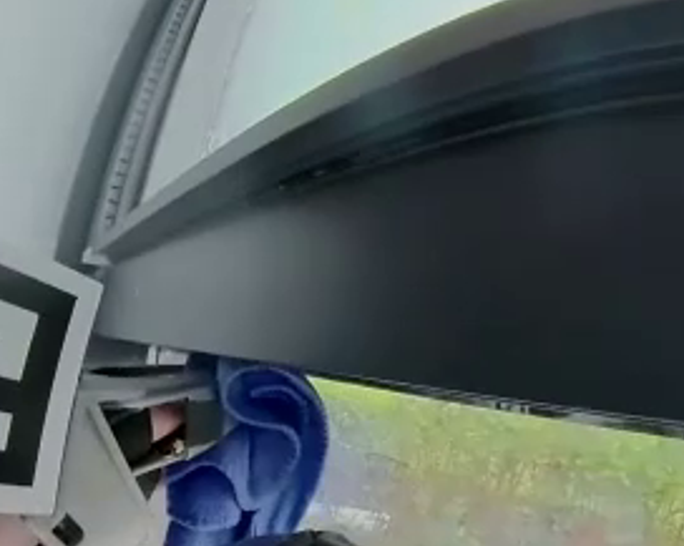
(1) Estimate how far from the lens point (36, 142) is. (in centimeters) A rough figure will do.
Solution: 34
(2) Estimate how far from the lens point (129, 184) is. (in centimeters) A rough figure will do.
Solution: 36
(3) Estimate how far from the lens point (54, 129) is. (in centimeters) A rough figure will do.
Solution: 35
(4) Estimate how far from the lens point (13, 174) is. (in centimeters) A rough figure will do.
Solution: 32
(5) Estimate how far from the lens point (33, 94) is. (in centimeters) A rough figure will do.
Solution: 34
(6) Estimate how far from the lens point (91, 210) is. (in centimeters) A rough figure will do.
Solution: 37
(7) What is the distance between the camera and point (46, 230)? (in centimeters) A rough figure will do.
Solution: 34
